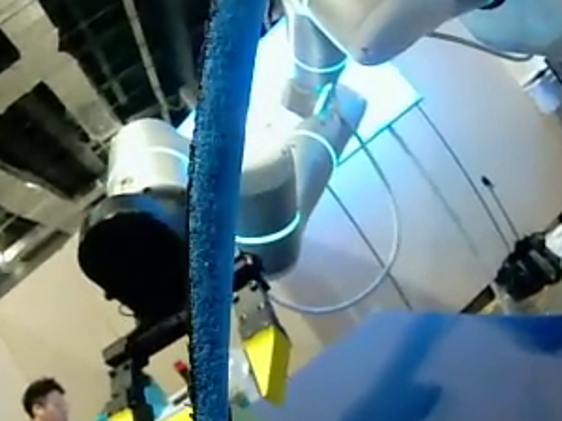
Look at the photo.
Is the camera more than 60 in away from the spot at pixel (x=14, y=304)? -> yes
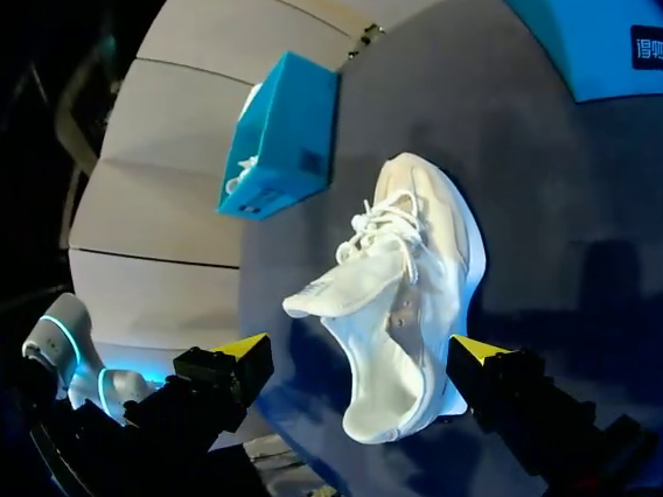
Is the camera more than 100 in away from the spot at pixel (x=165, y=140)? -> no
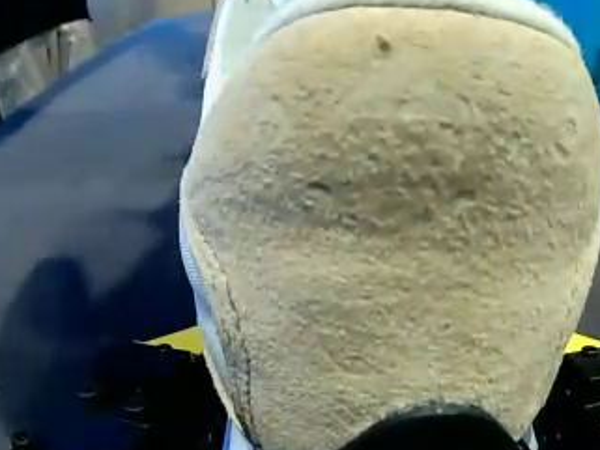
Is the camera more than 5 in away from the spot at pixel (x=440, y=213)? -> no
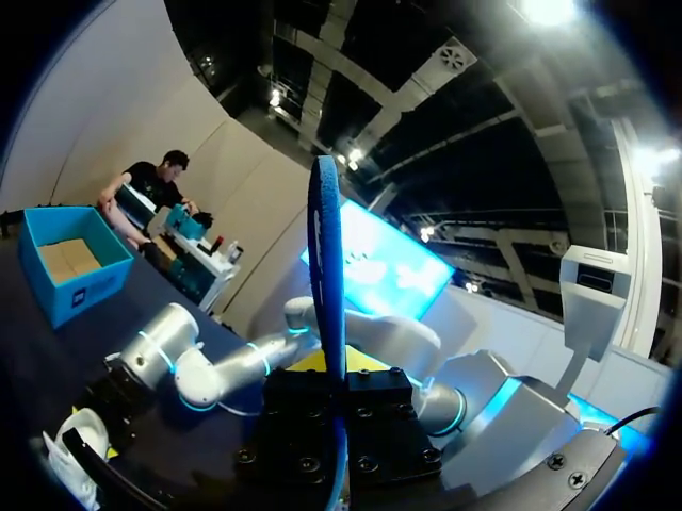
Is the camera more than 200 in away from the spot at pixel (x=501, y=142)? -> no
